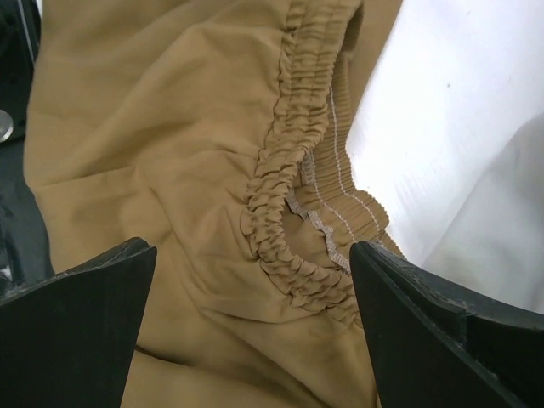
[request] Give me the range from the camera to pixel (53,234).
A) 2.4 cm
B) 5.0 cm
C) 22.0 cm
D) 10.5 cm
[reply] C
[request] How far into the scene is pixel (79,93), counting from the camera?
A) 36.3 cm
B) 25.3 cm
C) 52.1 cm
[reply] B
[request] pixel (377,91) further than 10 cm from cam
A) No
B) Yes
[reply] B
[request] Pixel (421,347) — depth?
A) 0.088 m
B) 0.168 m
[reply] A
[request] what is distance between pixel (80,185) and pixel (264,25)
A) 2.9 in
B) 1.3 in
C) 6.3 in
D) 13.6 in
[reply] C
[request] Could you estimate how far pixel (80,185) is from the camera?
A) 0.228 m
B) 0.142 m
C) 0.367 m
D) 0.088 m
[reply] A
